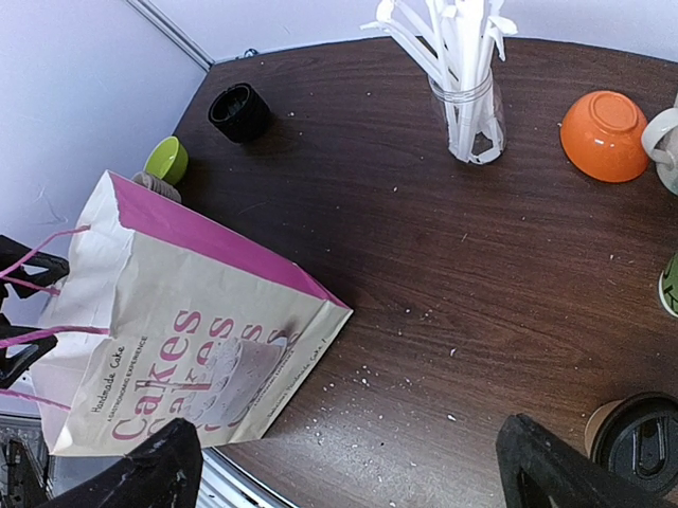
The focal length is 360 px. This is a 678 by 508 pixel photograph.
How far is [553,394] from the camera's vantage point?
28.8 centimetres

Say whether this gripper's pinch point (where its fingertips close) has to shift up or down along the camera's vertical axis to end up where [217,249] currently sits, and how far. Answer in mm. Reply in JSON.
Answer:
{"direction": "up", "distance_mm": 56}

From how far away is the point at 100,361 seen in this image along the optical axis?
0.183m

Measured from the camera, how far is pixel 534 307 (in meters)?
0.324

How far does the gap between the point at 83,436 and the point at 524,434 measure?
270 millimetres

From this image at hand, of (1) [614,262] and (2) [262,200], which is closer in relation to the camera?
(1) [614,262]

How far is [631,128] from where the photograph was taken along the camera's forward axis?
0.898 feet

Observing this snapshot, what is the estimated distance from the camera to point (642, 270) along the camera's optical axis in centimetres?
28.0

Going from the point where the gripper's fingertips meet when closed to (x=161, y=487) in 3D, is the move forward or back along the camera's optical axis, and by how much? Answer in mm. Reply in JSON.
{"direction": "back", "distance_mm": 21}

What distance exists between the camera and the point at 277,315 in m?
0.298

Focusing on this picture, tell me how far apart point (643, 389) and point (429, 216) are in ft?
0.998

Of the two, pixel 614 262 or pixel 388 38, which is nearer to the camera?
pixel 614 262

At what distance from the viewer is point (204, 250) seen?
0.226 metres

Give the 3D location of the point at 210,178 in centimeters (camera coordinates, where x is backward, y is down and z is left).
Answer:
(-61.3, -13.1, 24.2)

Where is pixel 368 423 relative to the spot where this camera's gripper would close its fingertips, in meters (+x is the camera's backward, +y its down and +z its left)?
(-0.267, 0.133, -0.025)

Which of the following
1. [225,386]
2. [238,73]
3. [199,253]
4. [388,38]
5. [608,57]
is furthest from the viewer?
[238,73]

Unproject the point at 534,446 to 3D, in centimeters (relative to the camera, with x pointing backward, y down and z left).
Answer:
(-7.3, 5.0, -4.8)

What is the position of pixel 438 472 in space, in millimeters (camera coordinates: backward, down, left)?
(-310, 226, -96)

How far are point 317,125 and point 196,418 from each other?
439 mm

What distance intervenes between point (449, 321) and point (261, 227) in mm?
298

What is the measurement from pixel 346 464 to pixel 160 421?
8.31 inches

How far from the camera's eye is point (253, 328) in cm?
28.1

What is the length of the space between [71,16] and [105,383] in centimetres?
78.3

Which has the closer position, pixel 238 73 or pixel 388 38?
pixel 388 38

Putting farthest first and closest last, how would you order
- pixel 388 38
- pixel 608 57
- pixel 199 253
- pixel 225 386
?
1. pixel 388 38
2. pixel 608 57
3. pixel 225 386
4. pixel 199 253

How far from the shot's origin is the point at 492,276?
0.354 metres

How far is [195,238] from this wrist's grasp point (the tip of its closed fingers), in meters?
0.184
